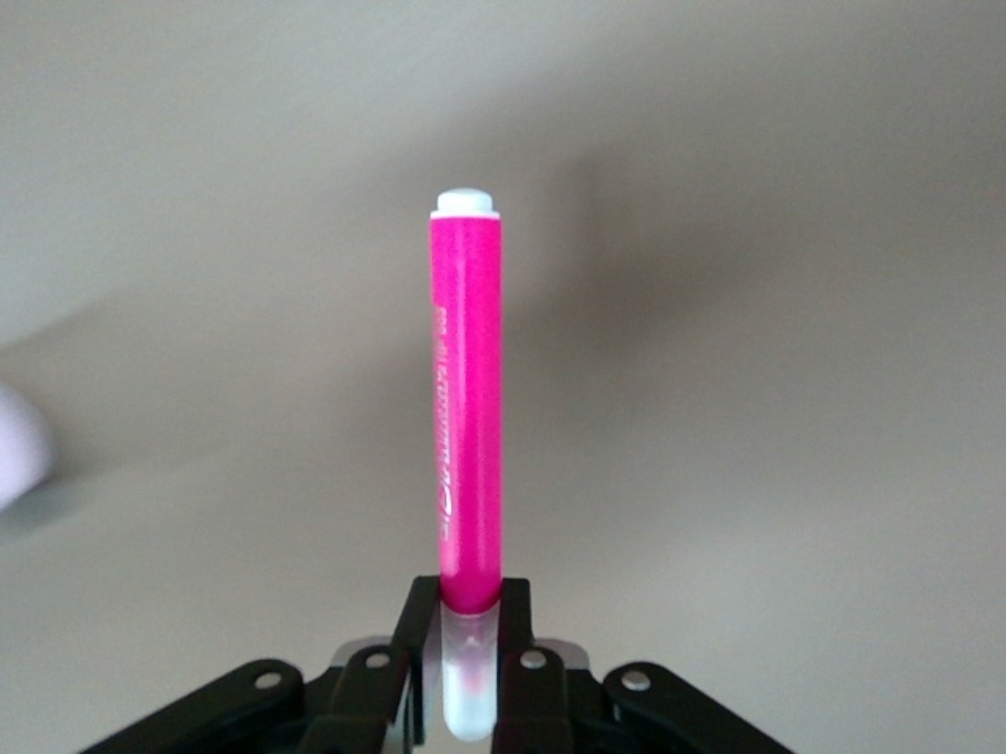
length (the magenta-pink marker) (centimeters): 10.1
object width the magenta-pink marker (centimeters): 1.5
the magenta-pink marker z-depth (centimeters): 13.2
